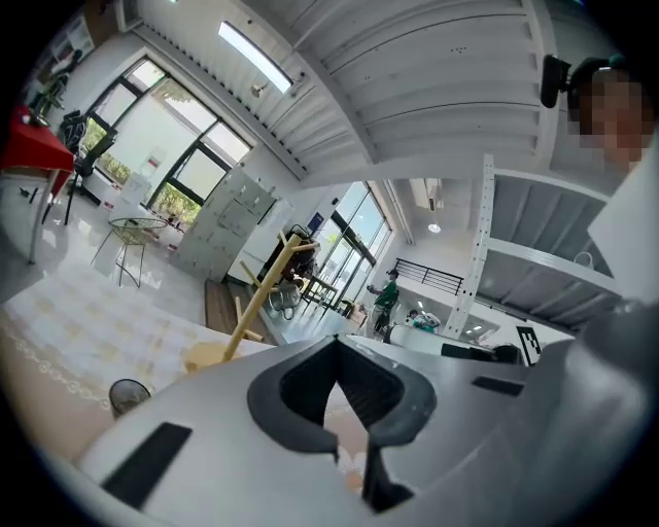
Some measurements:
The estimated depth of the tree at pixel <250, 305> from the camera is 0.28 m.
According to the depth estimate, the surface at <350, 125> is 1.48 m from the camera.
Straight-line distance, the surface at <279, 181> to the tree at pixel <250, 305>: 3.40 m.
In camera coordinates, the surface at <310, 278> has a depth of 3.81 m.
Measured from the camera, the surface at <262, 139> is 2.44 m away.
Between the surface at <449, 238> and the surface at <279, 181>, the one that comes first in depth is the surface at <279, 181>.
